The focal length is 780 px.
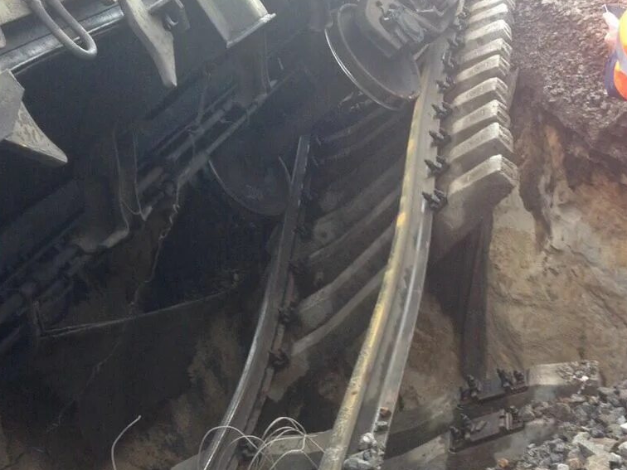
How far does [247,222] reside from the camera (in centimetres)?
470

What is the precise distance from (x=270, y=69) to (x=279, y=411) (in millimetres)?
2013

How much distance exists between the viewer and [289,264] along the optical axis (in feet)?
14.7

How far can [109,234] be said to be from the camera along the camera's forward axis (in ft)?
9.91

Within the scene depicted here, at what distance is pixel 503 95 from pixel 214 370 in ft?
7.68

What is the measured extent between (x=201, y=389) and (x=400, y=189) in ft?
5.20

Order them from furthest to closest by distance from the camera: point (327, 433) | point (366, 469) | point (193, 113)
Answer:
point (193, 113) → point (327, 433) → point (366, 469)

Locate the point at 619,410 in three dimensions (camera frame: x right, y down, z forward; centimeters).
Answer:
(109, 63, 278)

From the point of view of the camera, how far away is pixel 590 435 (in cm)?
268

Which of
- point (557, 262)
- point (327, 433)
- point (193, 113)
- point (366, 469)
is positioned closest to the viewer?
point (366, 469)

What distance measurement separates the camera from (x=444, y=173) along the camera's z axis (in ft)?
13.9

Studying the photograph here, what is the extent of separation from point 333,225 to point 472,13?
85.6 inches

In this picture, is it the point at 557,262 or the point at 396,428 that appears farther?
the point at 557,262

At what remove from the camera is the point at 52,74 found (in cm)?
241

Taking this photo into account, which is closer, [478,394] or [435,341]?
[478,394]

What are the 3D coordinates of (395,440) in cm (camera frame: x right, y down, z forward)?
(37, 92, 353)

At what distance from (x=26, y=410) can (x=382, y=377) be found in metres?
1.55

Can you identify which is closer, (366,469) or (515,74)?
(366,469)

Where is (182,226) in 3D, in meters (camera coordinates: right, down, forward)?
(-0.77, -0.05, 4.60)

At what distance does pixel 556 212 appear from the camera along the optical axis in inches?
208

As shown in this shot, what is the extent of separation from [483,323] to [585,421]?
8.61 feet

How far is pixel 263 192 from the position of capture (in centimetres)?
471

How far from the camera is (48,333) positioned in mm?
3209
